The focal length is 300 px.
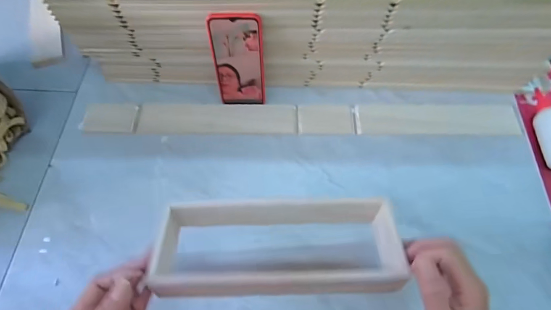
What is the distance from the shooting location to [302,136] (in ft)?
1.68

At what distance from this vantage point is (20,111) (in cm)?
50.7

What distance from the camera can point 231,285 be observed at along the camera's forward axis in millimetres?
344

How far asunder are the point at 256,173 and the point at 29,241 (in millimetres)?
355

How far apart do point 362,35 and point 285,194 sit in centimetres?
27.3

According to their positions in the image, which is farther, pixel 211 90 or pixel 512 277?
pixel 211 90

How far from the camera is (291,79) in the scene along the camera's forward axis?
54.3cm

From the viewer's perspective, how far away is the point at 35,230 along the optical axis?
1.507 ft

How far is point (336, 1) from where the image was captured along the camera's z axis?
0.40 metres

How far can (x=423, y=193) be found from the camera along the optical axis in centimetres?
47.0

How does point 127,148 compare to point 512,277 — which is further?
point 127,148

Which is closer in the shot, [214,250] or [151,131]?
[214,250]

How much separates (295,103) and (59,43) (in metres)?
0.49

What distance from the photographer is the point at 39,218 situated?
46.7 cm

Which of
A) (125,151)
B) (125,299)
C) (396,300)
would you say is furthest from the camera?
(125,151)

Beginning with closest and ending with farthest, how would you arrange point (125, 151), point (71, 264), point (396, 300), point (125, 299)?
point (125, 299), point (396, 300), point (71, 264), point (125, 151)

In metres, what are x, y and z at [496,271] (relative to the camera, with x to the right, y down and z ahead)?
(0.314, 0.166, 0.430)

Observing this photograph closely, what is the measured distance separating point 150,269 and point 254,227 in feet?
0.59

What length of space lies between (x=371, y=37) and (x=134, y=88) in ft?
1.39

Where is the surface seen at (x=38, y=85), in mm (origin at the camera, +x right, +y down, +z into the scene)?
(-447, -132, 567)

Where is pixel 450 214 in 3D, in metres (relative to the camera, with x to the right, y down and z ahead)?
(0.263, 0.090, 0.456)

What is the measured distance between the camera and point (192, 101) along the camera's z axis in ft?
1.80

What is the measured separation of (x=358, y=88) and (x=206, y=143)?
29.0 cm
